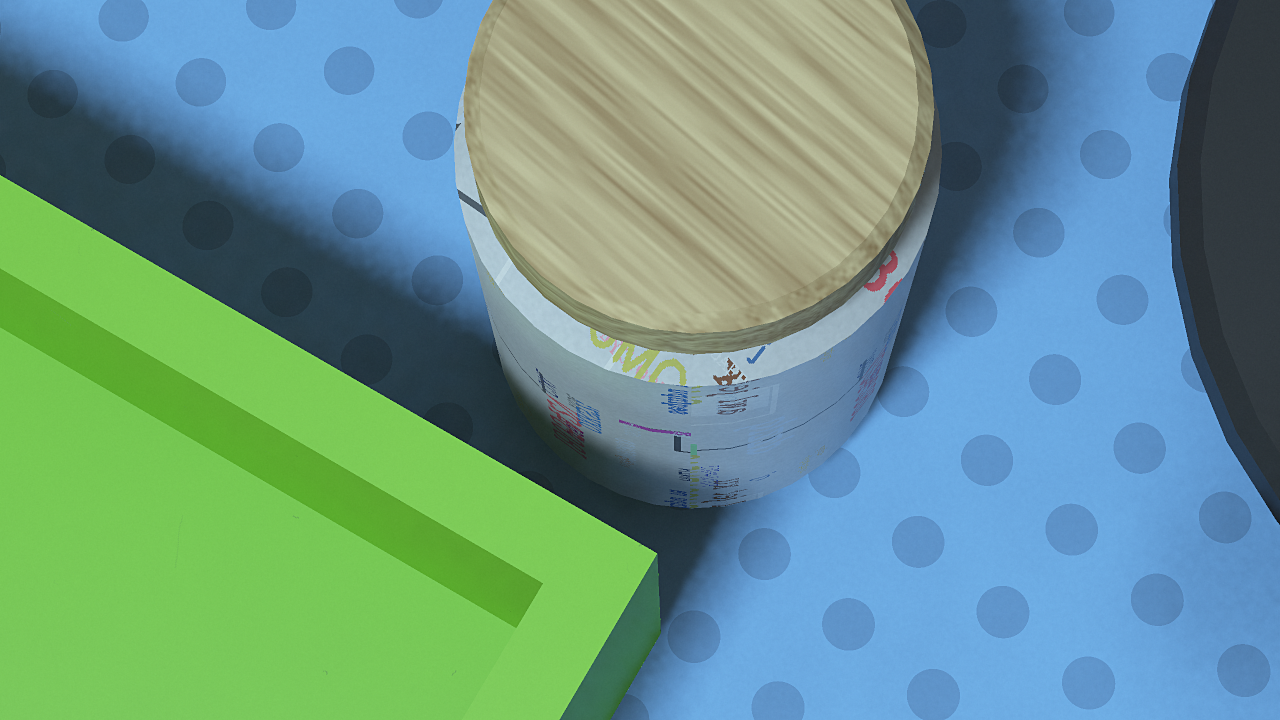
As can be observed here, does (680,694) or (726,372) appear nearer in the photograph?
(726,372)

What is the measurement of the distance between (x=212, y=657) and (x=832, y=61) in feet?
0.492

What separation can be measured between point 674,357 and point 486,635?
98 mm

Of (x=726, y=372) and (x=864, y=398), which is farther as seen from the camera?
(x=864, y=398)

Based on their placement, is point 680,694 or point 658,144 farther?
point 680,694

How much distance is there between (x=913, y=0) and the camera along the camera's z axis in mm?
481

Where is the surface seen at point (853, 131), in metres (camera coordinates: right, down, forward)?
(0.025, -0.027, 0.361)

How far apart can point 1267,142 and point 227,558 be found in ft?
0.546

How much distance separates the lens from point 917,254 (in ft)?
1.247

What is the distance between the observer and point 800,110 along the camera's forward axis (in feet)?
1.186

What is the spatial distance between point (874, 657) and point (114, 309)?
0.428ft

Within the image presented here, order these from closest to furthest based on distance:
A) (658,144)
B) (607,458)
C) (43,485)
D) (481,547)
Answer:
(658,144) < (481,547) < (607,458) < (43,485)

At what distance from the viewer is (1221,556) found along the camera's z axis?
462 millimetres

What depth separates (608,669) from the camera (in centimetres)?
41.0

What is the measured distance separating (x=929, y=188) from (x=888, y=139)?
0.020m

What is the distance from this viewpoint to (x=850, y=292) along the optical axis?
0.366 meters

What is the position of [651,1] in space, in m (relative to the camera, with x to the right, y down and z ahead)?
(0.001, -0.042, 0.365)

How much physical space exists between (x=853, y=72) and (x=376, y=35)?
137 mm

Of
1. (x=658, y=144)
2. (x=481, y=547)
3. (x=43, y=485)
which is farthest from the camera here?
(x=43, y=485)

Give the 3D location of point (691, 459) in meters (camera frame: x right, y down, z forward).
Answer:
(0.007, 0.014, 0.421)

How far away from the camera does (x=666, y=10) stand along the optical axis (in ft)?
1.195

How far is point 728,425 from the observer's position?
1.310 feet

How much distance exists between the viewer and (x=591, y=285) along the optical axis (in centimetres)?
35.7
